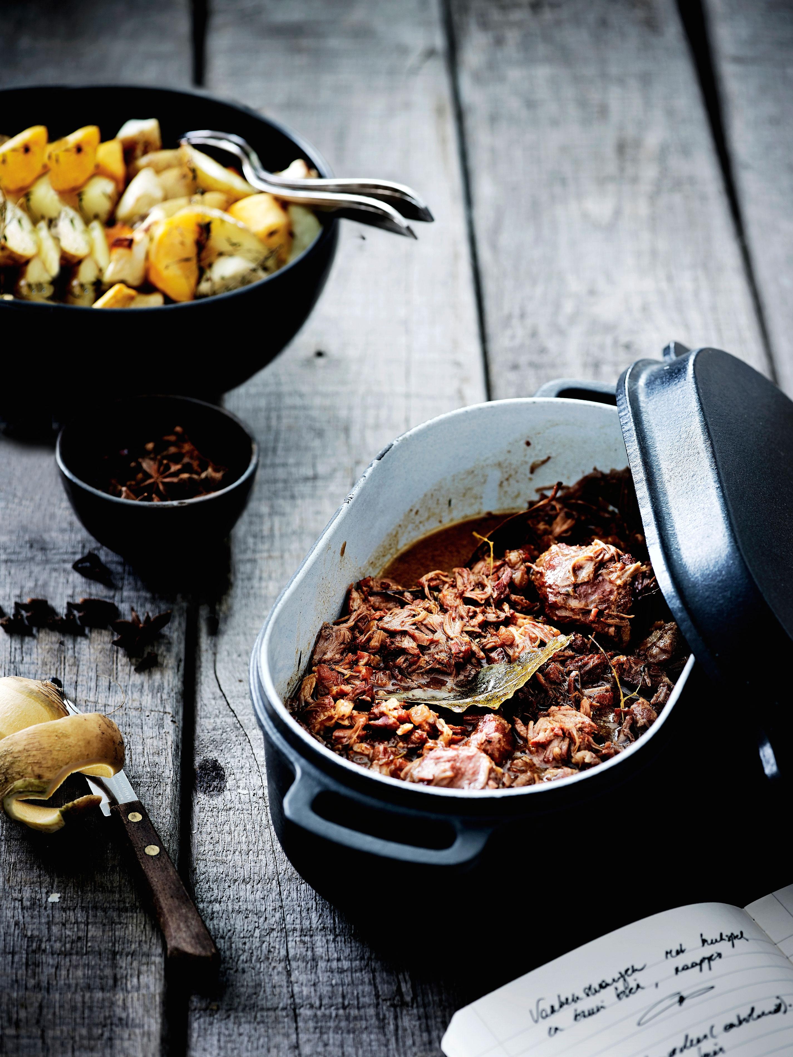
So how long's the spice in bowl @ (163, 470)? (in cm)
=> About 7.4 cm.
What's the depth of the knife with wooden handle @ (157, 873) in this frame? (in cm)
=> The knife with wooden handle @ (157, 873) sits about 81.6 cm away.
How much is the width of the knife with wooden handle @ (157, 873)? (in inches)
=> It measures about 0.7 in.
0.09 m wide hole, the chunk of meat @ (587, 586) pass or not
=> Yes
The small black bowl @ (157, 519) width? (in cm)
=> I'd say 11.3 cm.
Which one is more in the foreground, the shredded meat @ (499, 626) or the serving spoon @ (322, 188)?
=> The shredded meat, by the look of it.
